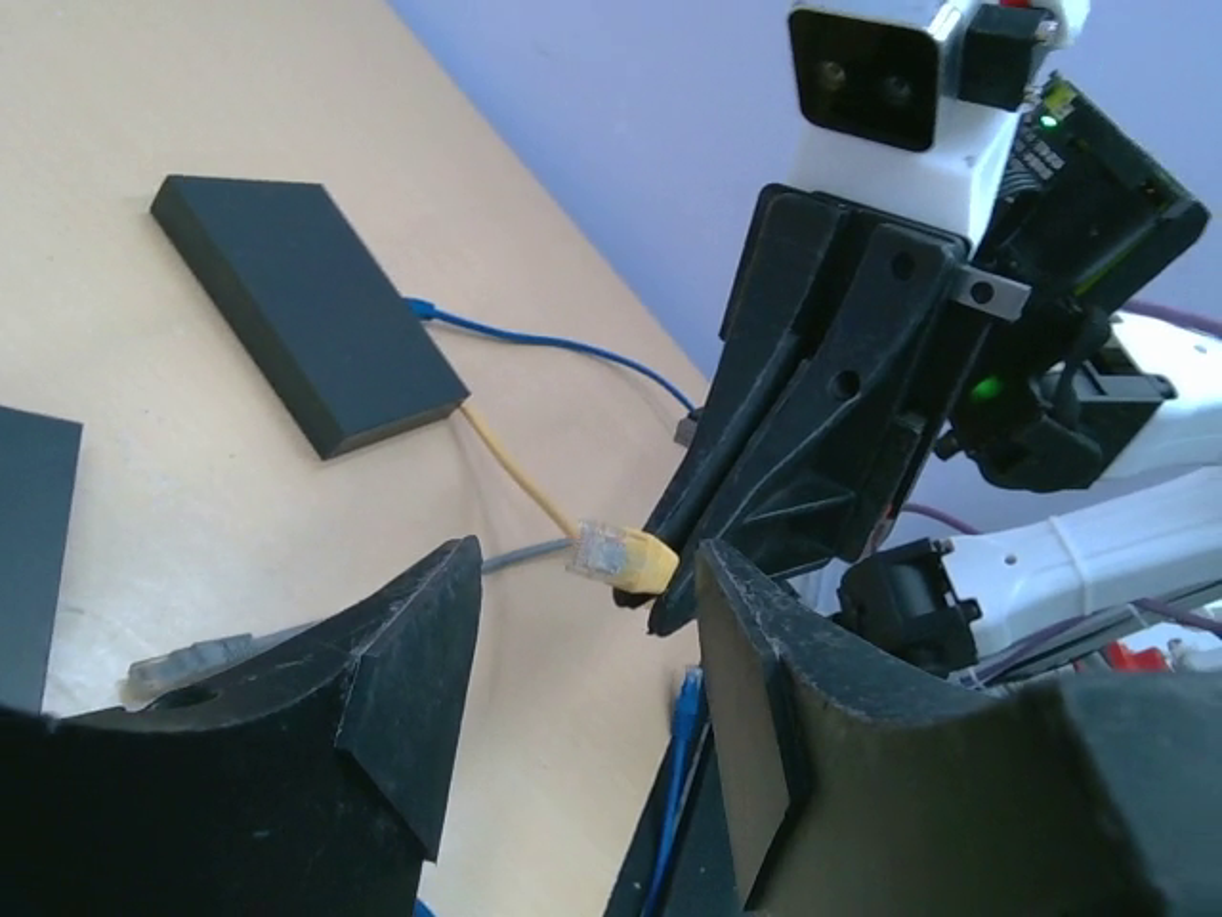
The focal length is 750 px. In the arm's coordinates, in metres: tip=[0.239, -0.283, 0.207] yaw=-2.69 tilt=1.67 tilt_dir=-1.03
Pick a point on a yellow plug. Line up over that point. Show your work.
Yellow plug: at (625, 558)
Going straight down, the gripper lands at: (216, 837)
Offset right in the image: about 0.017 m
Offset up in the image: about 0.013 m
Image right, in the arm's axes = (cos(yaw), sin(yaw)) = (cos(-2.69), sin(-2.69)) = (-0.900, -0.436)
Image up, in the arm's axes = (-sin(yaw), cos(yaw)) = (0.436, -0.900)
Move = offset right * image right + offset up * image up = 0.017 * (-0.900, -0.436) + 0.013 * (0.436, -0.900) = (-0.010, -0.019) m
Target = tip + move = (0.239, -0.283) + (-0.010, -0.019) = (0.229, -0.302) m
Length of the move = sqrt((-0.010)^2 + (-0.019)^2) = 0.021 m
Lined up before moving (within 0.02 m)? 0.021 >= 0.02, so no
